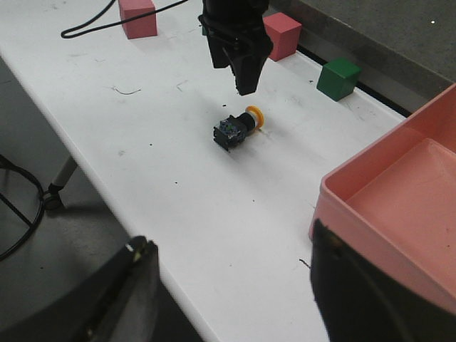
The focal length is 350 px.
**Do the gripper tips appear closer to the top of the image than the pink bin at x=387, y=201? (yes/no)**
No.

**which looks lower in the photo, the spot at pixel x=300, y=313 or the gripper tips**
The spot at pixel x=300, y=313 is lower in the photo.

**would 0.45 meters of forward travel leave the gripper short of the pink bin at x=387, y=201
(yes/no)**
no

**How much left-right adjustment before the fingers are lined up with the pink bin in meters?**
Looks like 0.214 meters to the right.

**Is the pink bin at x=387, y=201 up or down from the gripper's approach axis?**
Move the gripper down.

